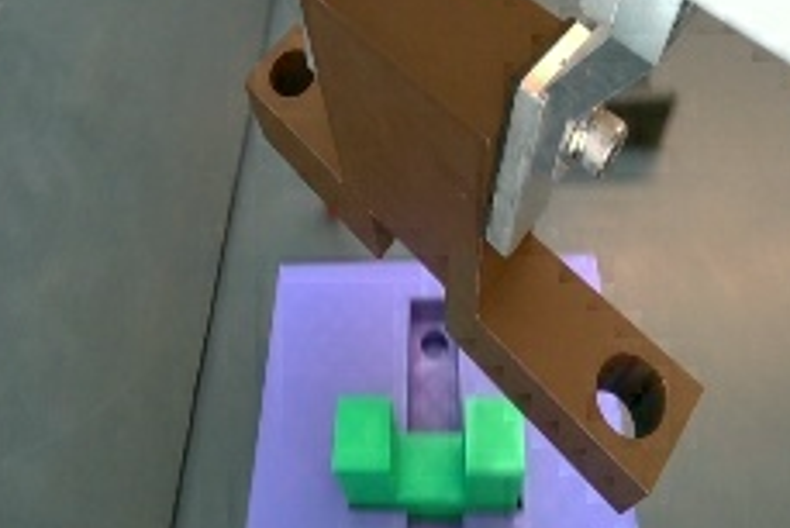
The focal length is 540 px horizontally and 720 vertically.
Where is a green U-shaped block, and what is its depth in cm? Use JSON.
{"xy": [381, 464], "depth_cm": 28.3}
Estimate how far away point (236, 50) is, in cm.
56.4
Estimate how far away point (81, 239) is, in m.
0.395
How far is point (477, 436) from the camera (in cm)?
28.3
